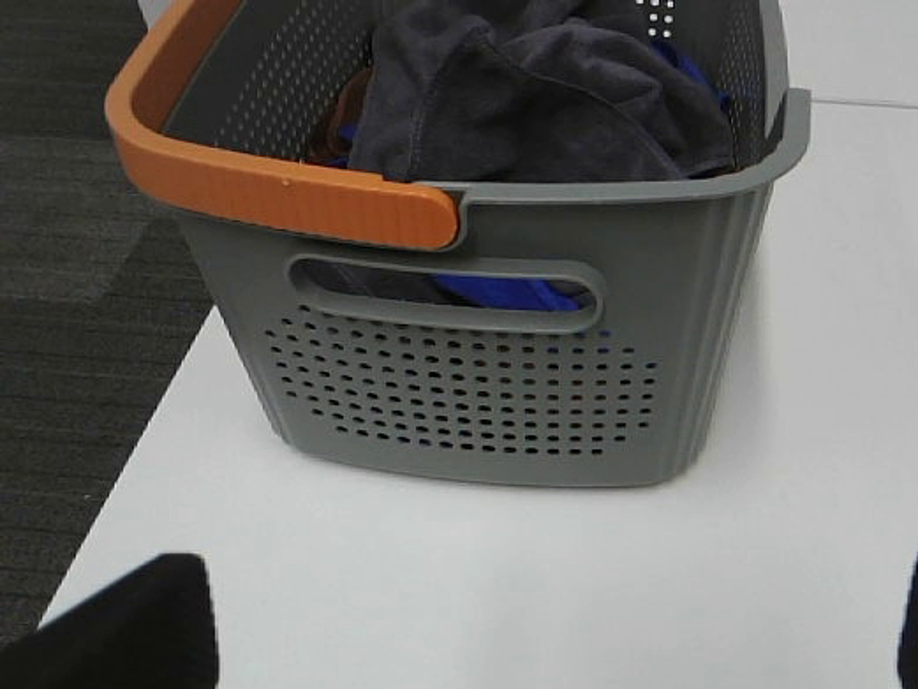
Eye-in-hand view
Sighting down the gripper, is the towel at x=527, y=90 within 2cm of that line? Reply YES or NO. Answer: NO
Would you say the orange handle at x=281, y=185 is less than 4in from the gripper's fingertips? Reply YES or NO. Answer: NO
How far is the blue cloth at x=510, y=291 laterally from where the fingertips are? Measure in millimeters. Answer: 21mm to the left, approximately.
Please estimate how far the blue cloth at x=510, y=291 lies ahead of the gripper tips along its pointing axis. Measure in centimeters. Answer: Estimated 33.6cm.
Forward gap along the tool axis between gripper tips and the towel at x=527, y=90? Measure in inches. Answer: I'd say 14.3in.
